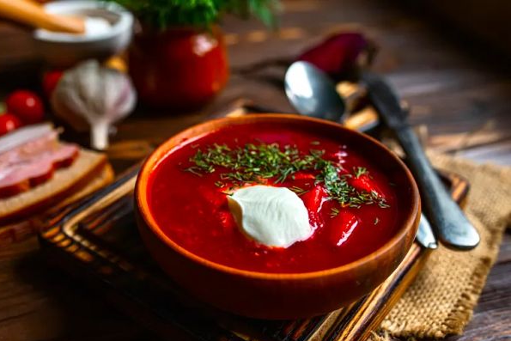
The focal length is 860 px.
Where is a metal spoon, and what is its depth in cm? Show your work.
Pixel: (333, 109)
Edge pixels: (292, 64), (436, 246)
Apparent size = sqrt((436 - 292)**2 + (246 - 64)**2) = 232 px
Actual size ~ 16.3 cm
Depth = focal length * actual size / apparent size = 860 * 16.3 / 232 = 60.4 cm
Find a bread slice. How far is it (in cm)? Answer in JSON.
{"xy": [44, 193], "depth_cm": 53.6}
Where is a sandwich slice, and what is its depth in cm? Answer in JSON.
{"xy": [16, 184], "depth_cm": 52.9}
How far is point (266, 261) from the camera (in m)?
0.41
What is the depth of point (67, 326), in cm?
46.7
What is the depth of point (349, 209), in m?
0.44
